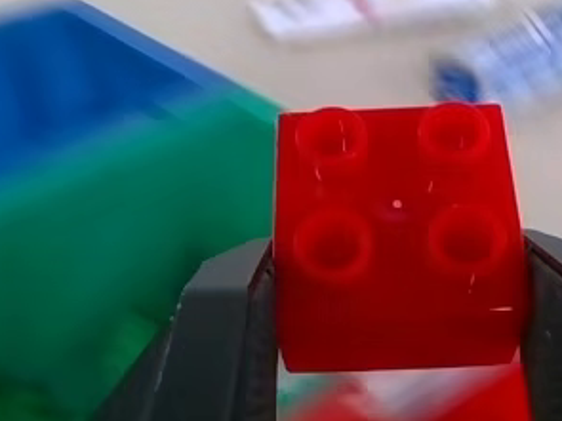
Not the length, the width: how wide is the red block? 3.0 centimeters
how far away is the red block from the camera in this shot 9.3 centimeters
